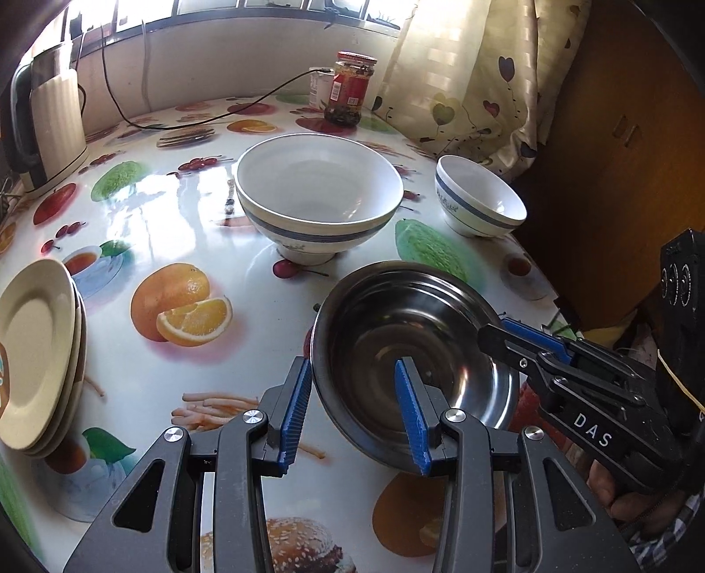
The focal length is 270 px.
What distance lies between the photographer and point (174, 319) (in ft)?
0.50

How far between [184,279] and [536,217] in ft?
3.43

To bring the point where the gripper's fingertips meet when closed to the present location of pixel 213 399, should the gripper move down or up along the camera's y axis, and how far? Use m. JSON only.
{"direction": "down", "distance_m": 0.026}

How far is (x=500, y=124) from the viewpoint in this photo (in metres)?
0.49

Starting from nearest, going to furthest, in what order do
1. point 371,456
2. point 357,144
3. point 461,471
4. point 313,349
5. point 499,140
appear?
1. point 461,471
2. point 371,456
3. point 313,349
4. point 357,144
5. point 499,140

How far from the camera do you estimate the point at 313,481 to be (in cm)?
12.0

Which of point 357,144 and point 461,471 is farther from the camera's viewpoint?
point 357,144

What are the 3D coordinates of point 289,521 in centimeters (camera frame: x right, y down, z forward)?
(-3.2, 12.0, 10.3)

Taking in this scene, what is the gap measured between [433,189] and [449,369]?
0.823ft

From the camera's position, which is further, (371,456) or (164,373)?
(164,373)

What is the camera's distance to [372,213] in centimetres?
17.5

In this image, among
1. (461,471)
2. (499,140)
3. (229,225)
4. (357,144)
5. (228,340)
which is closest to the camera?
(461,471)

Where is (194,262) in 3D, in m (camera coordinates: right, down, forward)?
(-0.118, -0.024, 0.181)

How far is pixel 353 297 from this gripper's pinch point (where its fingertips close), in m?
0.04

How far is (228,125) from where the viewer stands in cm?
33.6

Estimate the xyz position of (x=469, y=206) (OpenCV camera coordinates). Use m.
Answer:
(0.109, -0.080, 0.220)

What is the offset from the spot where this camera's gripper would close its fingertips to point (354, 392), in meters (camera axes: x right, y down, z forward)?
(0.002, 0.018, 0.009)

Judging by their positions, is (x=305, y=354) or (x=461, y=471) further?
(x=305, y=354)

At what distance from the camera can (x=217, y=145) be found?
0.29m

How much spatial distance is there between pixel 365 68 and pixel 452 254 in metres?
0.33

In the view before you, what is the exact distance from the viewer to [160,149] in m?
0.27

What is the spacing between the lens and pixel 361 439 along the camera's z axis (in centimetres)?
10.3

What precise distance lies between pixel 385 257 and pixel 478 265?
0.10m

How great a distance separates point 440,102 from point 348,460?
24.23 inches

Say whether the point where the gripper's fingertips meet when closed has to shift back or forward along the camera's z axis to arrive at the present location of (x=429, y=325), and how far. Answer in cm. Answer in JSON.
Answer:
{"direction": "forward", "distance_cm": 4.7}

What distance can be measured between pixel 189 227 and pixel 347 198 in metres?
0.14

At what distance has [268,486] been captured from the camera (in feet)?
0.37
